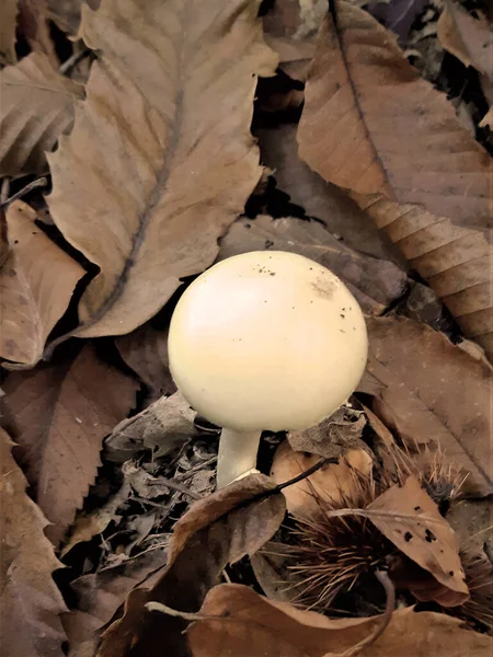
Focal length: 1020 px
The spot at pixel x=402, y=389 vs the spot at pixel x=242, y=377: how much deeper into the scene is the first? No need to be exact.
approximately 6 centimetres
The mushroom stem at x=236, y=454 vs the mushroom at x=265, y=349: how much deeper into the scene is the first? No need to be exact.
approximately 5 centimetres
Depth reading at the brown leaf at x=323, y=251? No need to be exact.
approximately 34 centimetres
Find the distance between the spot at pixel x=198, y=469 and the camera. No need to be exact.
approximately 33 centimetres
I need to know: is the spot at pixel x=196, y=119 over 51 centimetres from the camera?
nope
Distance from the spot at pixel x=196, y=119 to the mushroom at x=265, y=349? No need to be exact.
approximately 13 centimetres
